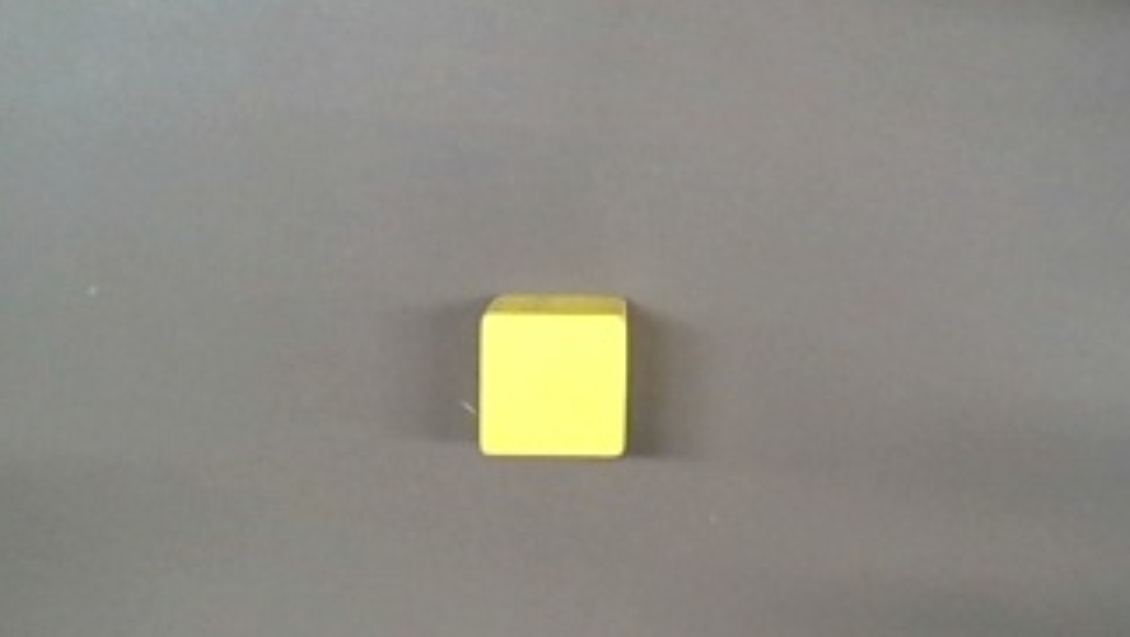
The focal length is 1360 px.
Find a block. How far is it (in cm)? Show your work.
Pixel: (554, 376)
Opposite edges: (478, 373), (632, 379)
Span in the image = √((632 - 478)² + (379 - 373)²) = 154 px
Physical span ≈ 5.2 cm
Depth = focal length · physical span / span in the image = 1360 · 5.2 / 154 = 45.9 cm
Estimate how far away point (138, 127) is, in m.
0.50
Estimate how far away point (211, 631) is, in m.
0.52
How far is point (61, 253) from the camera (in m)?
0.51
